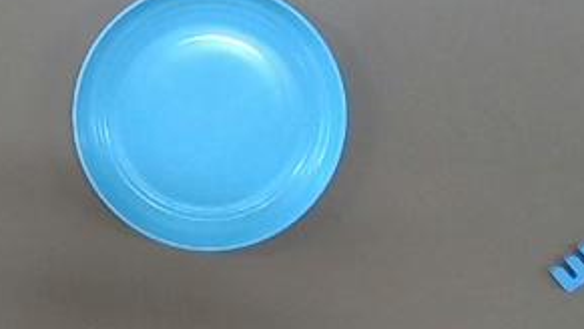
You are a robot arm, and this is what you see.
**Question:** Give a pixel on a blue plate, and its distance along the optical axis in centimeters.
**Answer:** (209, 115), 58 cm

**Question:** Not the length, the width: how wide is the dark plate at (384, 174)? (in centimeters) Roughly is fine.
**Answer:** I can't tell, because I don't see any dark plate.

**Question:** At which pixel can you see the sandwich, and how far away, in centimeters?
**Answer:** I can't answer that: there isn't a sandwich in the photo.

